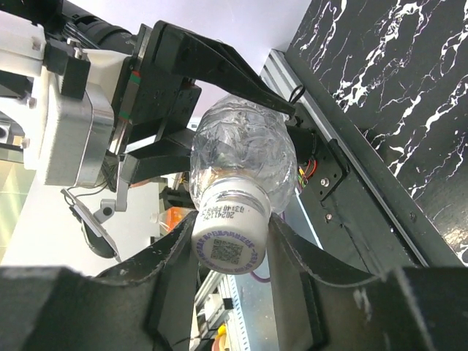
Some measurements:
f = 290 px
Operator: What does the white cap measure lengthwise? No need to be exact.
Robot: The real-world length of the white cap comes to approximately 0.04 metres.
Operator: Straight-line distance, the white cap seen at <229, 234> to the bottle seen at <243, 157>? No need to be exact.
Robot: From the white cap seen at <229, 234> to the bottle seen at <243, 157> it is 0.06 metres.
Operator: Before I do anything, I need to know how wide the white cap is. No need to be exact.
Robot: Width-wise, the white cap comes in at 0.03 metres.
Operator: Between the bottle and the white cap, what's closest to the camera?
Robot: In the comparison between the bottle and the white cap, the closer to the camera is the white cap.
